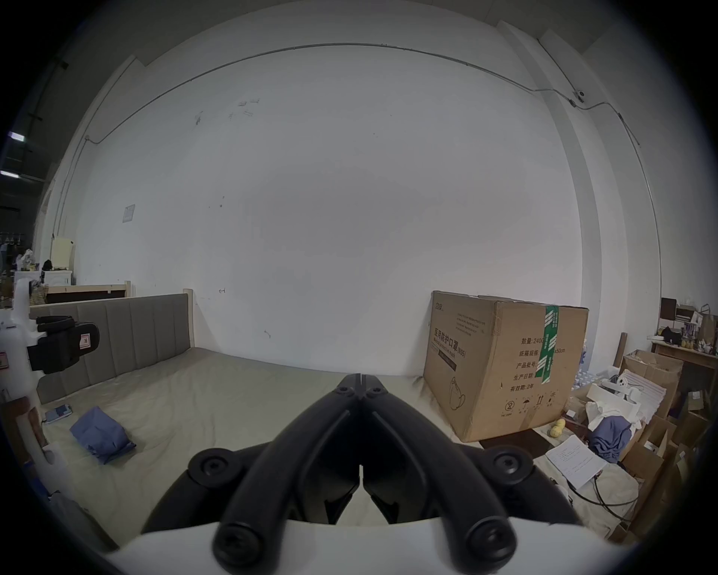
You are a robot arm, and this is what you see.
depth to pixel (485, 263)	114.1 centimetres
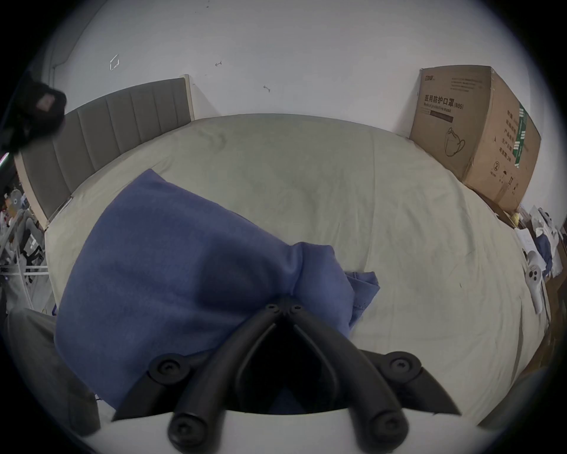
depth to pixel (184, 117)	88.4 centimetres
